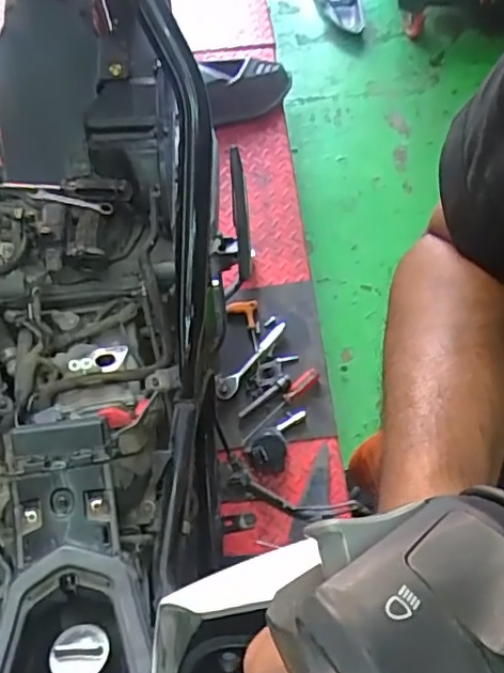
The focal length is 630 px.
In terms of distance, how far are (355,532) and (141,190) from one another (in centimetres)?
81.6

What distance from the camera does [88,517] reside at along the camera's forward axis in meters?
0.61

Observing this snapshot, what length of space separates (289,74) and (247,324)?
603 millimetres

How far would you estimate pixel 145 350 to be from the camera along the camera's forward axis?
3.114 ft

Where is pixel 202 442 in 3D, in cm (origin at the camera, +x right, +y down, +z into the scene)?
(-7.0, 15.0, 87.8)

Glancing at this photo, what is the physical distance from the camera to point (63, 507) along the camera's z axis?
0.61 m

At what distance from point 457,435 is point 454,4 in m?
1.59

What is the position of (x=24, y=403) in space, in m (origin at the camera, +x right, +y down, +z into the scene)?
(-0.283, 0.083, 0.777)

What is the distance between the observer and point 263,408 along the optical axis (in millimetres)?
1227

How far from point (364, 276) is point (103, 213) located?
0.76 m

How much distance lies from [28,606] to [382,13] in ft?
5.14

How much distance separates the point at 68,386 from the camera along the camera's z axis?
0.78 metres

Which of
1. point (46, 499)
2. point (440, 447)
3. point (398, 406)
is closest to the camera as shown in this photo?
point (440, 447)

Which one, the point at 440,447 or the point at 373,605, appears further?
the point at 440,447

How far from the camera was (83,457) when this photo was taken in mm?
623

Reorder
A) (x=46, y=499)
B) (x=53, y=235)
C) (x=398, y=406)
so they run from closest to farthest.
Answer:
(x=398, y=406) < (x=46, y=499) < (x=53, y=235)

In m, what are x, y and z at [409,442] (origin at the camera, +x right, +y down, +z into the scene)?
(0.068, 0.046, 0.270)

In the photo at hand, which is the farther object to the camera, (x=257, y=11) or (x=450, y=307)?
(x=257, y=11)

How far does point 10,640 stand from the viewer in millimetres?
554

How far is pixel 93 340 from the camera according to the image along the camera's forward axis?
0.86m

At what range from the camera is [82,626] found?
60.2cm

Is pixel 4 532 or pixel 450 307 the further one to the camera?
pixel 4 532

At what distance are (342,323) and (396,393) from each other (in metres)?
1.12
